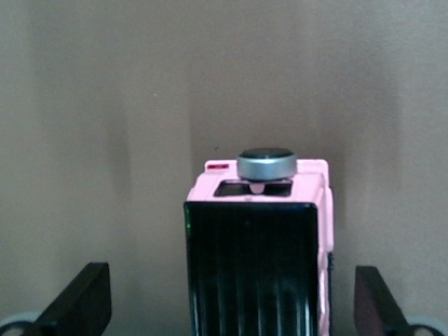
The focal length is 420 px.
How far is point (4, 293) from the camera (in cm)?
18.5
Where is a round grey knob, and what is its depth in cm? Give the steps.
Position in the image: (259, 164)
Edges: (238, 164), (296, 164)
Size in pixels = 296 - 238 = 58 px
Physical size ~ 1.9 cm
Distance from the camera = focal length * physical size / size in pixels = 420 * 1.9 / 58 = 13.8 cm
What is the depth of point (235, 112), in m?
0.164
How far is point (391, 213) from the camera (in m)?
0.161
